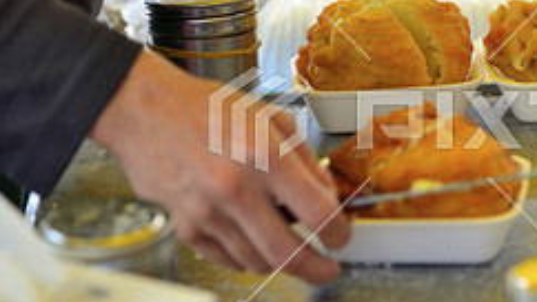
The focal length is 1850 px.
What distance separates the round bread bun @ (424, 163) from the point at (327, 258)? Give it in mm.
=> 82 mm
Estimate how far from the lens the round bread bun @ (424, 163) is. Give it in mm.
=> 1079 mm
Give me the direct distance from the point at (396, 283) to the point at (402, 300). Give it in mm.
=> 20 mm
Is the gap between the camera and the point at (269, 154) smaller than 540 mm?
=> no
